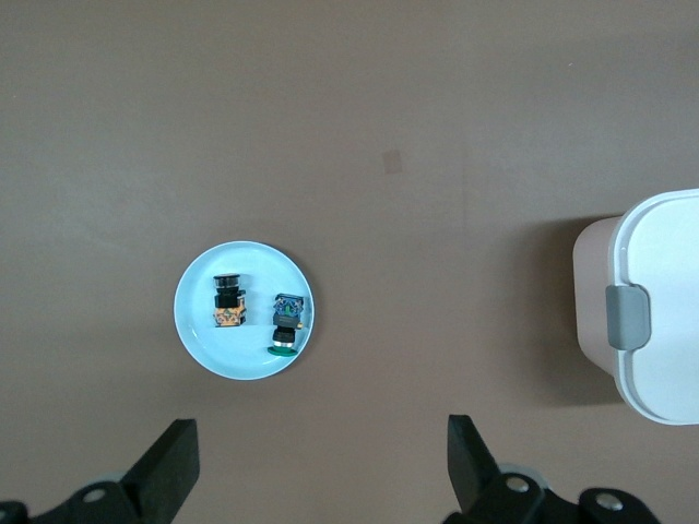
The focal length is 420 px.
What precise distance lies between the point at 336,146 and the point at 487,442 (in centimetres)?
45.1

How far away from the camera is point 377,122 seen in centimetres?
55.2

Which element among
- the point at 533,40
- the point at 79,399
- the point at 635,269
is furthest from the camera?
the point at 79,399

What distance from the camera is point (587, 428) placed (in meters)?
0.576

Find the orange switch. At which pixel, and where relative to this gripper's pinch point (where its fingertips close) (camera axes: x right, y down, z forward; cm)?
(228, 304), offset (-14.8, -1.5, 37.6)

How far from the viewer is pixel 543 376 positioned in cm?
57.2

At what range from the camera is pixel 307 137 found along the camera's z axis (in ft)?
1.819

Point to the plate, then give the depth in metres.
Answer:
[255,261], 0.565 metres

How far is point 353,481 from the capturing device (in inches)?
23.08

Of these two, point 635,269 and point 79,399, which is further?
point 79,399

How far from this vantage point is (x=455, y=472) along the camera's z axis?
0.139 meters

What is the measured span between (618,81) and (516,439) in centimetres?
49.5

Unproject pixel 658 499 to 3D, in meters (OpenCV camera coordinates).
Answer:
(0.422, 0.322, 0.581)

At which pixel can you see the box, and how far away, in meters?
(655,307), 0.412 meters

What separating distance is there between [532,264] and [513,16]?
12.68 inches

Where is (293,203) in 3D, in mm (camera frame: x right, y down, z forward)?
(-79, -84, 561)

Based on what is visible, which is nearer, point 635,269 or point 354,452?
point 635,269

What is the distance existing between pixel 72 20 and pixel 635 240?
0.720m

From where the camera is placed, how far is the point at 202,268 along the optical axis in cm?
56.5

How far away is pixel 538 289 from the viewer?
22.24 inches
